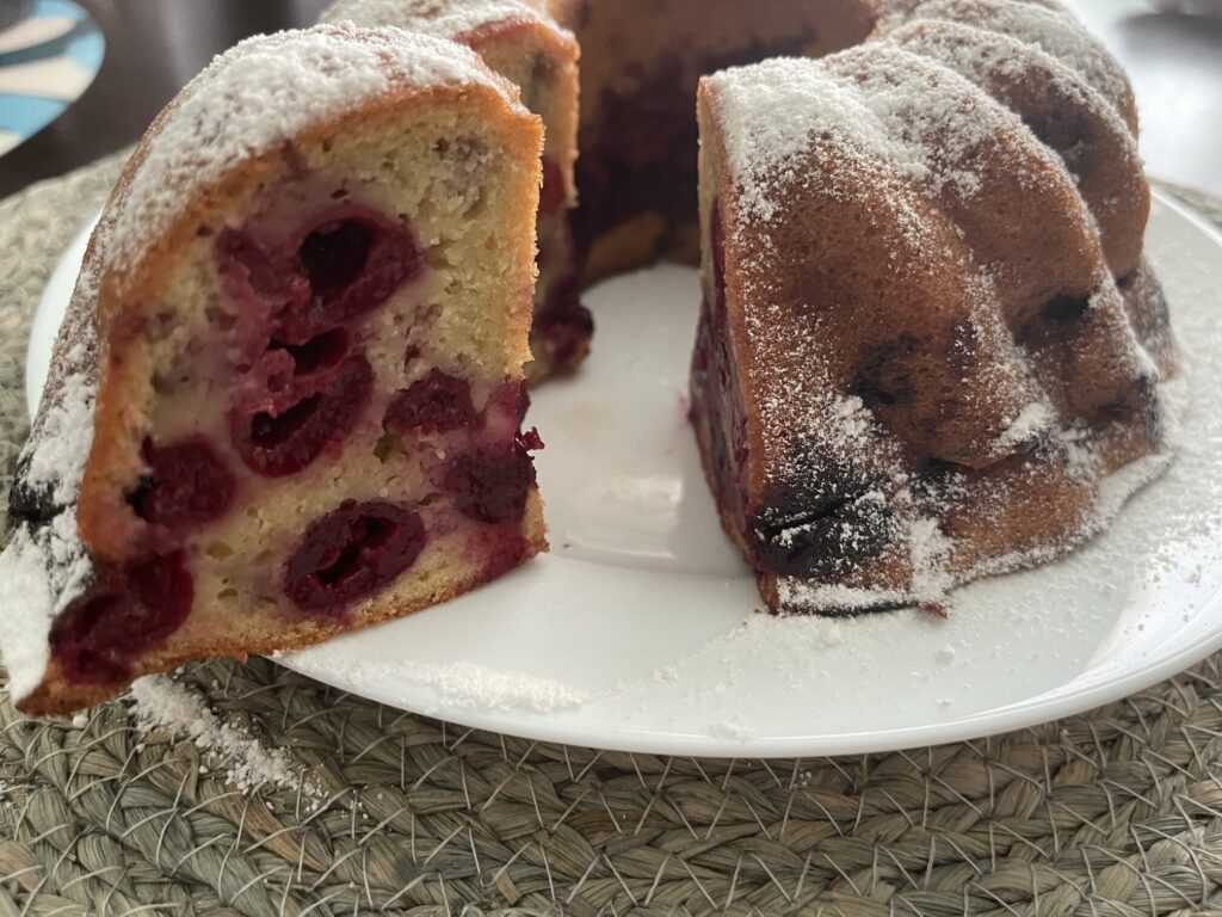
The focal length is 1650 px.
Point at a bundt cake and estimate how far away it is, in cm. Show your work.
Pixel: (921, 308)
Edge pixels: (882, 607), (961, 0)
Span in pixels = sqrt((961 - 882)^2 + (607 - 0)^2) = 612 px
Real span ≈ 10.5 cm
Depth = focal length * real span / span in pixels = 1650 * 10.5 / 612 = 28.3 cm
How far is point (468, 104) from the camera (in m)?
0.247
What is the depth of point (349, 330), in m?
0.254
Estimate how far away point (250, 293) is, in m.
0.242
